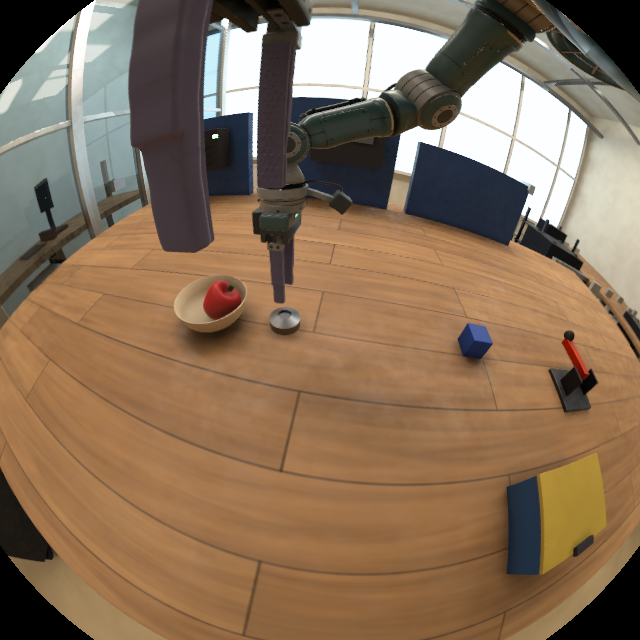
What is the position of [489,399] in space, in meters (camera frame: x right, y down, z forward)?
(0.324, 0.152, 0.353)

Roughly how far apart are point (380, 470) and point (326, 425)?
10.3 centimetres

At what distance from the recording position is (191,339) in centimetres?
40.9

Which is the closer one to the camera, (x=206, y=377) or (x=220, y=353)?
(x=206, y=377)

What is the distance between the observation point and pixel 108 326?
1.324 ft

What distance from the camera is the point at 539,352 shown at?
17.63 inches

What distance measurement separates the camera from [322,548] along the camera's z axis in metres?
0.190

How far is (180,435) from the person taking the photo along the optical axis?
0.907ft

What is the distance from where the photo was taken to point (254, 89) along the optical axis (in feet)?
9.070

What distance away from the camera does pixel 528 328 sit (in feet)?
1.695

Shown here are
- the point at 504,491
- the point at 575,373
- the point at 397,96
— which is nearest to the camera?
the point at 397,96

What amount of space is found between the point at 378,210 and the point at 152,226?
109.9cm

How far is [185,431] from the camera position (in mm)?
283

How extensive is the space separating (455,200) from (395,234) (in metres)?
0.517

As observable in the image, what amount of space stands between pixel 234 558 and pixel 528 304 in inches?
40.27

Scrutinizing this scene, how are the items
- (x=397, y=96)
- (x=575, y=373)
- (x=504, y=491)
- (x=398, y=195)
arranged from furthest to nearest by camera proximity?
(x=398, y=195), (x=575, y=373), (x=504, y=491), (x=397, y=96)

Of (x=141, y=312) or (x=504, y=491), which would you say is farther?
(x=141, y=312)

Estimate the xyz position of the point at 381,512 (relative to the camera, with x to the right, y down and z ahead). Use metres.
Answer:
(0.079, 0.249, 0.226)

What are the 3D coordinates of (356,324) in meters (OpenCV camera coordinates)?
(0.074, 0.009, 0.473)

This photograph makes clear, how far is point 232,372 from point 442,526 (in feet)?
1.325

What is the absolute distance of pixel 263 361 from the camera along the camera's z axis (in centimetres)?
39.1

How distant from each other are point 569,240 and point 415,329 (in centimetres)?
641.5

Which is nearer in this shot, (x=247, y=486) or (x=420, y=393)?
(x=247, y=486)
